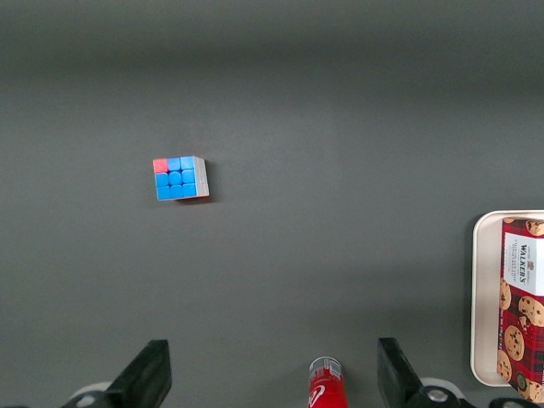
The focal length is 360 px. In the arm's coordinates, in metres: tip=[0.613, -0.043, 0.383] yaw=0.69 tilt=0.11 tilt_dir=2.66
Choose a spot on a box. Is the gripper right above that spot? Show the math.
Box: pixel (535, 246)
Spot straight below the gripper: (299, 245)
Offset right in the image ≈ 0.304 m
Offset up in the image ≈ 0.004 m
Image right, in the arm's axes = (cos(yaw), sin(yaw)) = (cos(0.69), sin(0.69)) = (0.771, 0.637)
Image up, in the arm's axes = (-sin(yaw), cos(yaw)) = (-0.637, 0.771)
Move = offset right × image right + offset up × image up = 0.304 × (0.771, 0.637) + 0.004 × (-0.637, 0.771) = (0.232, 0.197) m
New position = tip + move = (0.613, -0.043) + (0.232, 0.197) = (0.845, 0.154) m
Distance to move = √(0.232² + 0.197²) = 0.304 m
Lined up (within 0.02 m)? 0.304 ≥ 0.02, so no
